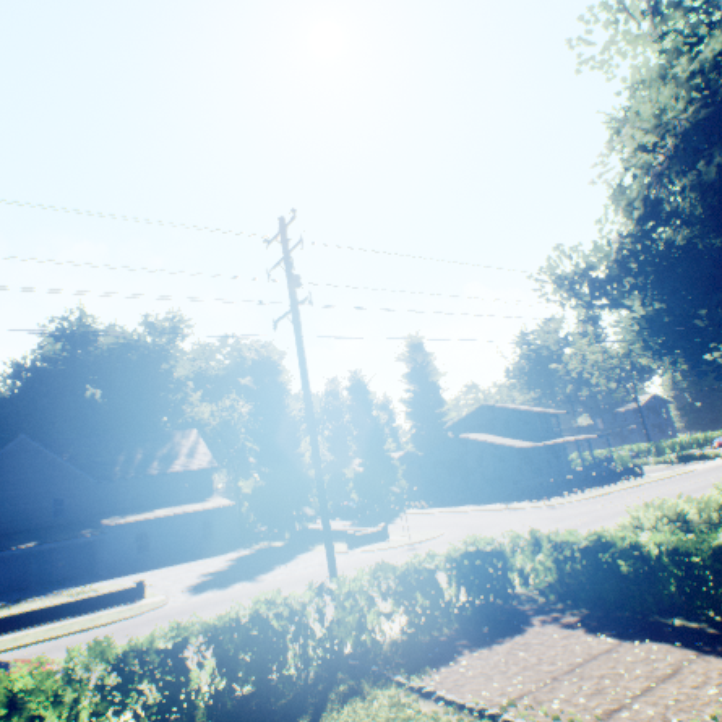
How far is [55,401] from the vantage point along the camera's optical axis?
180 feet

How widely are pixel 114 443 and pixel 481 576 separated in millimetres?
41264

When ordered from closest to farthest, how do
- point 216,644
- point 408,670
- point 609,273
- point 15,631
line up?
1. point 216,644
2. point 408,670
3. point 15,631
4. point 609,273

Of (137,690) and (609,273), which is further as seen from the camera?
(609,273)

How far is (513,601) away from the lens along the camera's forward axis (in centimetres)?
1525

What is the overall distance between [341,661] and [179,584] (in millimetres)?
19101

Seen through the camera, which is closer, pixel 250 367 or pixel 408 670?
pixel 408 670

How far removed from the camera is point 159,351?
5959 centimetres

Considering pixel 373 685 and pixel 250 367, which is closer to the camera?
pixel 373 685

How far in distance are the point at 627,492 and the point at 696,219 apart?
24.2 m

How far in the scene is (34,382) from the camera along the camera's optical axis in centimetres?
5470

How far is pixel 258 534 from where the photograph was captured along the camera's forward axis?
46.8 m

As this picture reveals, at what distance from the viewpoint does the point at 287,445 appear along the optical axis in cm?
4113

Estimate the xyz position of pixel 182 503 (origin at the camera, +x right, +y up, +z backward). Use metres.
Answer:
(-15.17, -12.00, -42.95)

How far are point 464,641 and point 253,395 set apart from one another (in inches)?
1198

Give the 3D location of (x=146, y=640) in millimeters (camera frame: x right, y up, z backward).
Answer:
(-3920, -5058, -9292)

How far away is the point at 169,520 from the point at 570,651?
34701 mm

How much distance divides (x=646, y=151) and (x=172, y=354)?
54538 mm

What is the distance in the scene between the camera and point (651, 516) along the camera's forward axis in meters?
19.1

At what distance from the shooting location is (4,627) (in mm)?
20539

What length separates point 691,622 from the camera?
11746 millimetres

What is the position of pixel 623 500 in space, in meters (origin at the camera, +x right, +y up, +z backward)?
(16.54, -8.87, -34.71)

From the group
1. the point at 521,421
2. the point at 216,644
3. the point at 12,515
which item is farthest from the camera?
the point at 521,421
